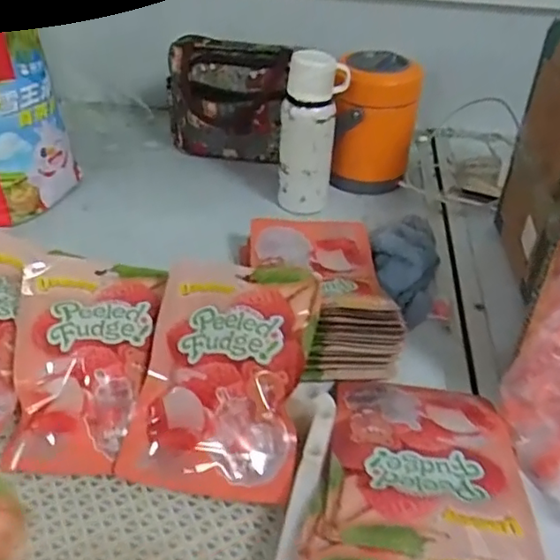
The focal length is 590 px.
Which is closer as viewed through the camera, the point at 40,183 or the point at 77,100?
the point at 40,183

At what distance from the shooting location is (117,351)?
1.830ft

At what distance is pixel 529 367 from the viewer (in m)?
0.575

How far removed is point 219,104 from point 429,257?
442 mm

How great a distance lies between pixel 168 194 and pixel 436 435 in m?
0.607

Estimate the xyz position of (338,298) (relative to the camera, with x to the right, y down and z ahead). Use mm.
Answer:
(68, 22, 673)

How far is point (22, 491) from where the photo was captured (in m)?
0.499

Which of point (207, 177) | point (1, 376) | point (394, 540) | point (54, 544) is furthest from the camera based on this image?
point (207, 177)

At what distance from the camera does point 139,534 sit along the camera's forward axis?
0.475 metres

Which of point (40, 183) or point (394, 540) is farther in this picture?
point (40, 183)

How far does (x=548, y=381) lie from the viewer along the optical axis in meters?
0.564

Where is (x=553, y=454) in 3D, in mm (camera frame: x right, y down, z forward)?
(260, 166, 558)

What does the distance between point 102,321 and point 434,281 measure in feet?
1.487

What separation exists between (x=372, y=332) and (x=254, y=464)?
0.637 ft

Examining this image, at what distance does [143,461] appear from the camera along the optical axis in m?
0.518

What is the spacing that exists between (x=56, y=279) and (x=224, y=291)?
174 mm

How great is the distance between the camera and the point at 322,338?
2.011 feet

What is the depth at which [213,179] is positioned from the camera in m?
0.998

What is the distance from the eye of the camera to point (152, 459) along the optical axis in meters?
0.516

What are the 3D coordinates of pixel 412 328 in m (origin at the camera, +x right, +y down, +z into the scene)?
(0.163, 0.059, 0.718)

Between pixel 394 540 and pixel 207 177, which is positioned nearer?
pixel 394 540

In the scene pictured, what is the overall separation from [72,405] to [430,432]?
1.065 feet

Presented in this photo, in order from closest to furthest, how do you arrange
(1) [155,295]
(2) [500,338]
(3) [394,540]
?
(3) [394,540], (1) [155,295], (2) [500,338]
